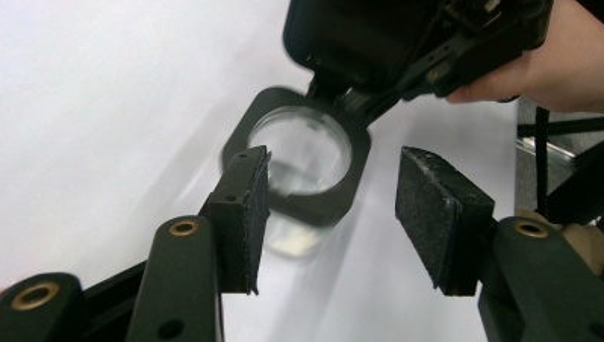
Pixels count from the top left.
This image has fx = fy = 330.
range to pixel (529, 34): 19.2 centimetres
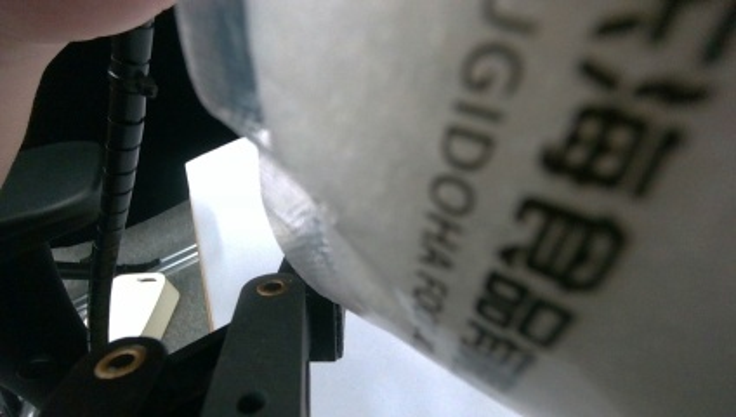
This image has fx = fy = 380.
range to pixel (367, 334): 21.4 centimetres
